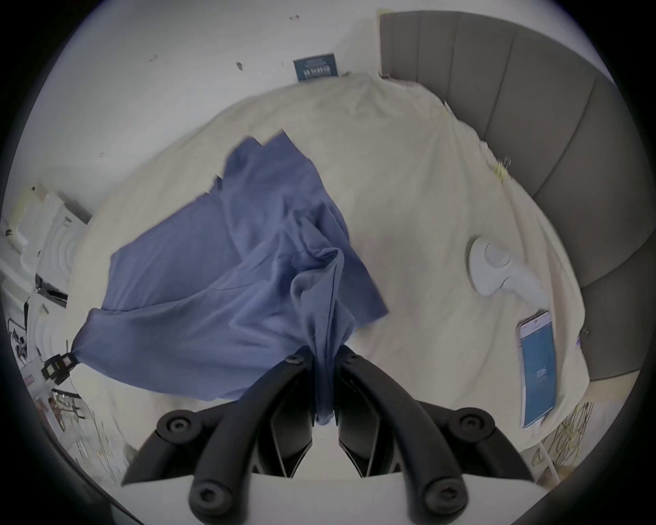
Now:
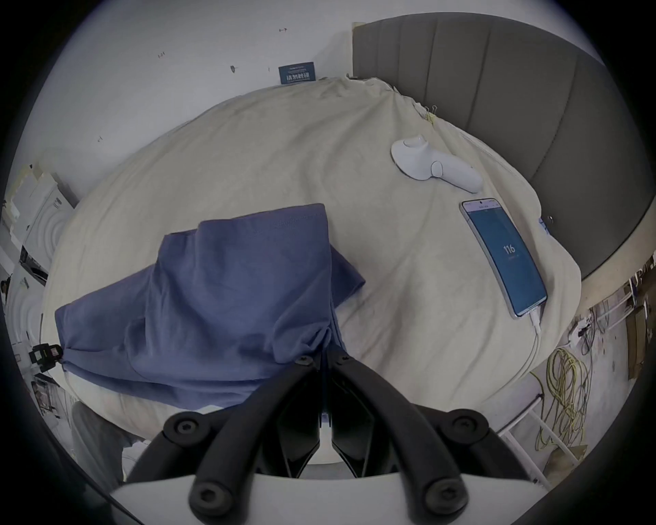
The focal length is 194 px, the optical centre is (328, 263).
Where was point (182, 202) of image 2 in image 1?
[211, 298]
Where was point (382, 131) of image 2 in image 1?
[453, 206]
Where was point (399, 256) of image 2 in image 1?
[450, 403]
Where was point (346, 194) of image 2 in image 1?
[414, 333]
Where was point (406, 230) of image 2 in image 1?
[463, 376]
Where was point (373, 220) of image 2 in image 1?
[437, 368]
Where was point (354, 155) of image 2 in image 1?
[424, 261]
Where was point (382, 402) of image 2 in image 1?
on the gripper
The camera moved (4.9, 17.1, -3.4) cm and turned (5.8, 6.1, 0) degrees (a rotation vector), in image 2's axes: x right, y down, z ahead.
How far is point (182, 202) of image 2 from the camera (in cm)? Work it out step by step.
Same point in image 1: (211, 298)
Lens distortion: too large to triangulate
Estimated depth ≈ 24.8 cm
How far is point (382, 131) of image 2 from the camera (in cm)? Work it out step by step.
Same point in image 1: (453, 206)
Lens distortion: too large to triangulate
Estimated depth ≈ 27.2 cm
